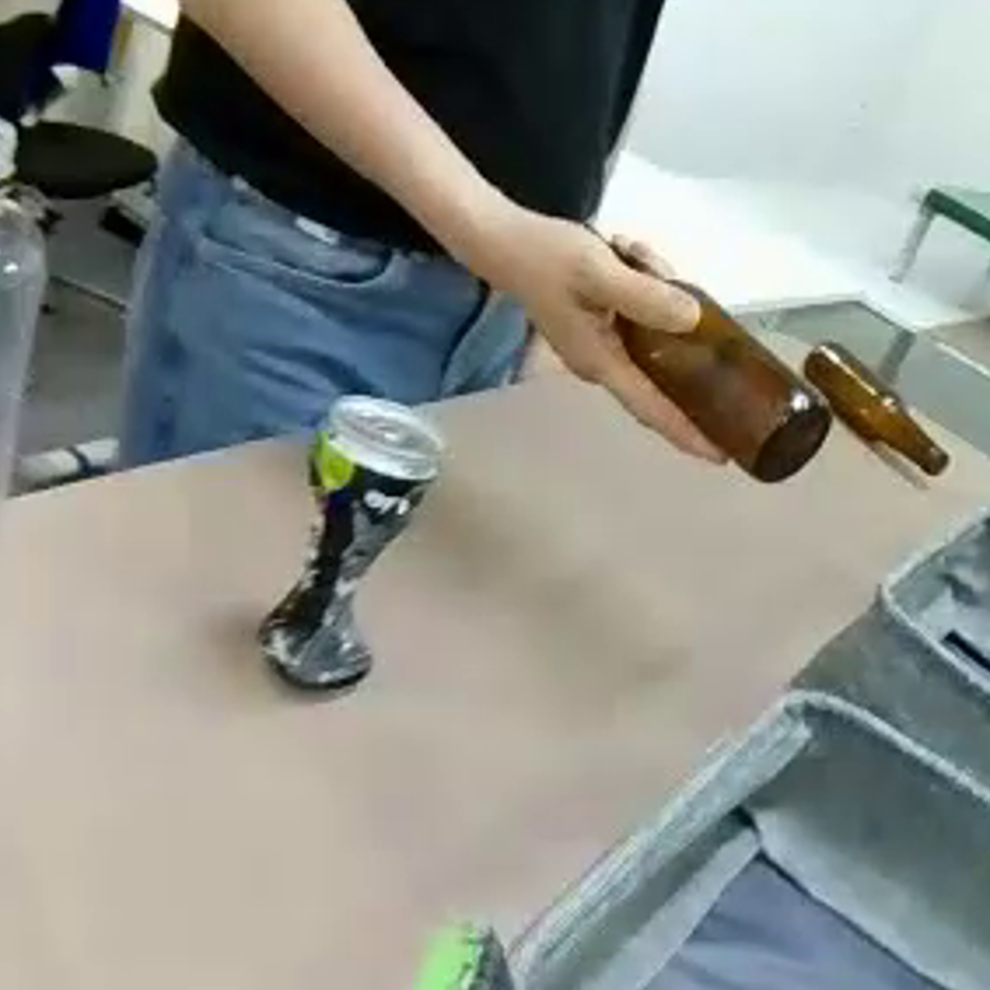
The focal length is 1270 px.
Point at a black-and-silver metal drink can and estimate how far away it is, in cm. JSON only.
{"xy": [376, 456], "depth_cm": 51.2}
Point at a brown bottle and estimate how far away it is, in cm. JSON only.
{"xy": [904, 439], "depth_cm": 113.3}
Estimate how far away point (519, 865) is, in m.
0.534
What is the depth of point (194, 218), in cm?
82.5
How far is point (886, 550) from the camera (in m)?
0.976
